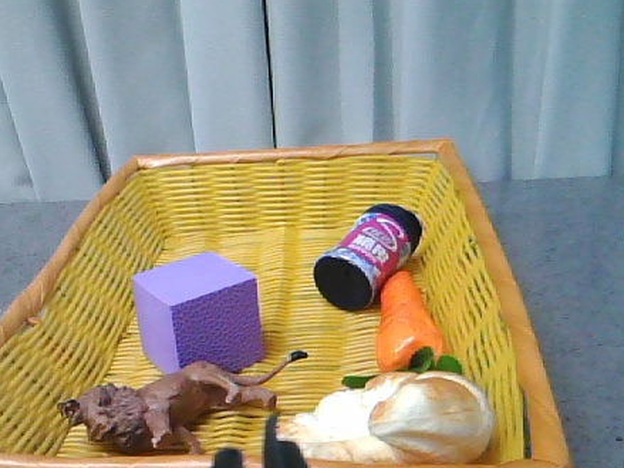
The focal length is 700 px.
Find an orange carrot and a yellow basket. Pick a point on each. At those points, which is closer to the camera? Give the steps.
Orange carrot: pixel (407, 330), depth ≈ 39.6 cm
Yellow basket: pixel (267, 209), depth ≈ 62.1 cm
Comparison: 39.6 < 62.1
Closer to the camera: orange carrot
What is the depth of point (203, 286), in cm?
42.1
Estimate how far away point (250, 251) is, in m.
0.598
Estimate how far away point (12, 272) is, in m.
0.636
